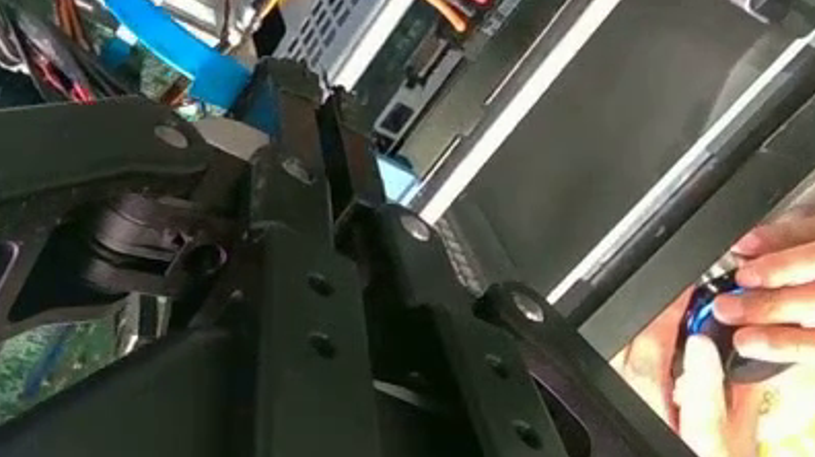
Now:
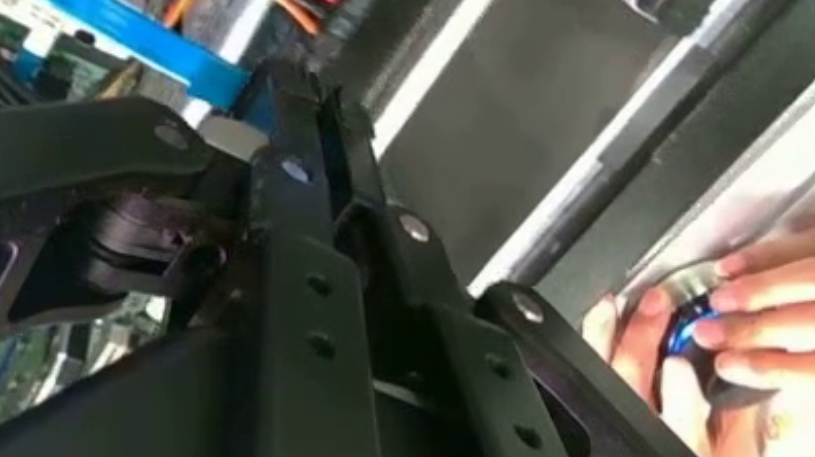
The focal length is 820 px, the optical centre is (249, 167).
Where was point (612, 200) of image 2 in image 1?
[719, 186]
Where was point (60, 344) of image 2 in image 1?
[130, 326]
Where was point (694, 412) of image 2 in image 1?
[715, 386]
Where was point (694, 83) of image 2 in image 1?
[804, 79]
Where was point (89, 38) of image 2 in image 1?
hidden
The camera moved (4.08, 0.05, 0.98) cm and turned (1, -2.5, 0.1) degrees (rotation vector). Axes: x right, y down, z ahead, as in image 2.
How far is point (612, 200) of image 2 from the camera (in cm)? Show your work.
Same point in image 1: (719, 186)
Lens distortion: small
Corrected for the turn = (719, 186) rotated by (-1, 2.5, -0.1) degrees = (768, 200)
Disparity in x = 768 − 612 = 156 px
Pixels from centre = 768 − 249 = 519 px
Depth = (focal length × move right − pixels from centre × move ahead) ÷ disparity = (820 × 4.08 − 519 × 0.98) ÷ 156 = (3345.6 − 508.62) ÷ 156 = 2836.98 ÷ 156 = 18.2 cm
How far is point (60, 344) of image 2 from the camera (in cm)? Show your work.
Same point in image 1: (130, 326)
Lens distortion: small
Corrected for the turn = (130, 326) rotated by (-1, 2.5, -0.1) degrees = (166, 340)
Disparity in x = 166 − 60 = 106 px
Pixels from centre = 166 − 249 = -83 px
Depth = (focal length × move right − pixels from centre × move ahead) ÷ disparity = (820 × 4.08 − (-83) × 0.98) ÷ 106 = (3345.6 − (-81.34)) ÷ 106 = 3426.94 ÷ 106 = 32.3 cm
